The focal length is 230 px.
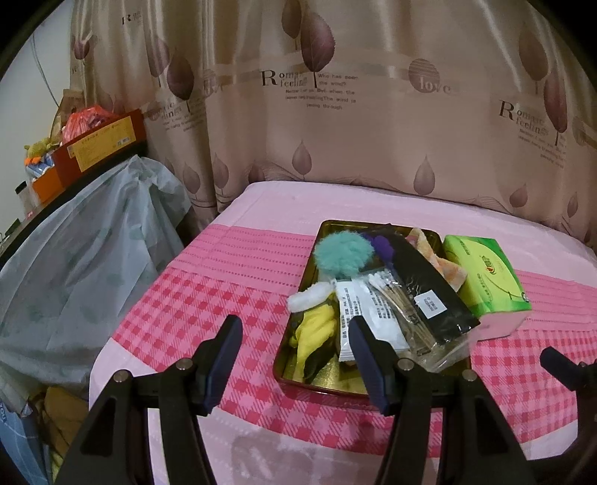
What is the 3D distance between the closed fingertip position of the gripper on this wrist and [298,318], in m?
0.072

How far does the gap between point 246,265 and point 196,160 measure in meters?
0.363

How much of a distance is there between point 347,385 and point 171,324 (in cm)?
23.0

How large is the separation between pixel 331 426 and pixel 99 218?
2.508ft

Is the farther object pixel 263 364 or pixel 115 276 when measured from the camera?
pixel 115 276

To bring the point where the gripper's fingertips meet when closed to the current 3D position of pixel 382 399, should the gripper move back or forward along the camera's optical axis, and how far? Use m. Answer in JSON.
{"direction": "back", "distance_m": 0.066}

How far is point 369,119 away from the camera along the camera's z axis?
1.238ft

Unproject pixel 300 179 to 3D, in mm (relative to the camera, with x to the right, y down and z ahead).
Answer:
(16, -196, 563)

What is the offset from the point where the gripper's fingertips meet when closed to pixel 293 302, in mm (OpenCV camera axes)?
(-1, 5, 65)

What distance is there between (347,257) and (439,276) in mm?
94

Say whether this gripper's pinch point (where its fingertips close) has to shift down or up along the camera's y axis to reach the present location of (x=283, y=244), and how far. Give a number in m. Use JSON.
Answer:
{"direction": "up", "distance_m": 0.053}

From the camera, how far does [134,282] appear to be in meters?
0.601

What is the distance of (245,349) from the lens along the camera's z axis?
0.777ft

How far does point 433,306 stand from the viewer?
6.21 inches

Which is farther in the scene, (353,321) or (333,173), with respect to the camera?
(333,173)

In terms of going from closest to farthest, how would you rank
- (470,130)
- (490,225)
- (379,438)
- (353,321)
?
(353,321), (379,438), (470,130), (490,225)

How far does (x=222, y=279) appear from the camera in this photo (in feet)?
1.067

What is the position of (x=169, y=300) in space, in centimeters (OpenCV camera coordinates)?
(-18.5, 6.6, 29.8)

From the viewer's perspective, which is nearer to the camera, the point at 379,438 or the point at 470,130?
the point at 379,438

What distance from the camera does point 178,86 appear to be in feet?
1.258

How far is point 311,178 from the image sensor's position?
0.546 m

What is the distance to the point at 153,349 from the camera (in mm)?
235

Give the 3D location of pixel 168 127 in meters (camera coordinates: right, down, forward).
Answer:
(-0.311, -0.319, 0.438)

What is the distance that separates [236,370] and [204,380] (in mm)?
171

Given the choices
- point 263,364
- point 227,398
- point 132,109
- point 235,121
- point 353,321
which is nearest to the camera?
point 353,321

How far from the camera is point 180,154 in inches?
19.46

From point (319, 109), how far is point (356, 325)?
0.448 meters
